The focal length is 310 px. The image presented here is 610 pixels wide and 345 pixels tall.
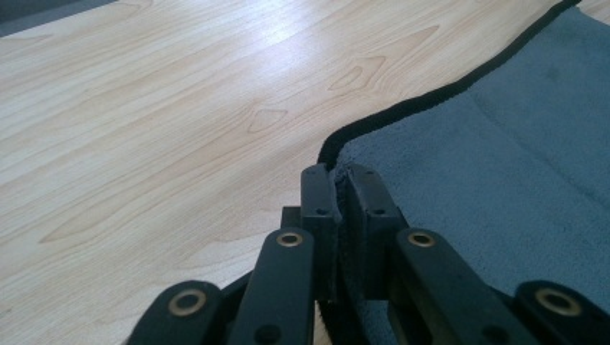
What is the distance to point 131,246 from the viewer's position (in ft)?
0.533

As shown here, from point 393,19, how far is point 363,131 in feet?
0.448

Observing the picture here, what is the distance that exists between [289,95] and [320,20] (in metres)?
0.094

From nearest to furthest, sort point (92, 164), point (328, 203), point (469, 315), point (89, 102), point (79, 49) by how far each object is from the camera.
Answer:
point (469, 315)
point (328, 203)
point (92, 164)
point (89, 102)
point (79, 49)

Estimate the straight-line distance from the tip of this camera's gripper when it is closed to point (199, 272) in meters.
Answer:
0.089

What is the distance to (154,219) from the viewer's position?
0.562ft

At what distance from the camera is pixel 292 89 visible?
0.744ft

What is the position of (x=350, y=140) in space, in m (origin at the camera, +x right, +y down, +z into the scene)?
(0.029, -0.021, 0.203)

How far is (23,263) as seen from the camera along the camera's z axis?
0.155 m

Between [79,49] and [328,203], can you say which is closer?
[328,203]

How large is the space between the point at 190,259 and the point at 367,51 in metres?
0.204

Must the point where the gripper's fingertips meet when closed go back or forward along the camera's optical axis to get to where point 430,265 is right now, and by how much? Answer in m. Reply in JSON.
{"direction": "back", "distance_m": 0.051}

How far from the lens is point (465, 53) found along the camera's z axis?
10.25 inches

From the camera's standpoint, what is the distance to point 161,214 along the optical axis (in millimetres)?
173

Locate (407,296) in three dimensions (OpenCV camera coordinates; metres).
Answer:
(0.023, 0.027, 0.069)

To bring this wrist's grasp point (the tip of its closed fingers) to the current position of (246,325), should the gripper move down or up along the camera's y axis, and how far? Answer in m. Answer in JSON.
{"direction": "down", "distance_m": 0.017}

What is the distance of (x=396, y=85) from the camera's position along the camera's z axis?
0.773ft

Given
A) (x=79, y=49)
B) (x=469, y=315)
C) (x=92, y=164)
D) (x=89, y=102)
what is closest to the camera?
(x=469, y=315)

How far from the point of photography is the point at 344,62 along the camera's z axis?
245mm

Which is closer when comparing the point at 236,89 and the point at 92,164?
the point at 92,164

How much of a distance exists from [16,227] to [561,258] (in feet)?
0.964

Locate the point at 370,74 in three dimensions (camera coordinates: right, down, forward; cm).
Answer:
(5.0, -7.6, 24.0)

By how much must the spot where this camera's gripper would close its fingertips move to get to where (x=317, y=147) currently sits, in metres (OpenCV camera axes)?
(-0.002, -0.024, 0.088)

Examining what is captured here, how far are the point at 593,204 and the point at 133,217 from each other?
0.270m

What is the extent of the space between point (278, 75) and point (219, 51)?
5.3cm

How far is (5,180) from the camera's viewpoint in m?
0.177

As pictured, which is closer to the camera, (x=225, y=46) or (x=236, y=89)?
(x=236, y=89)
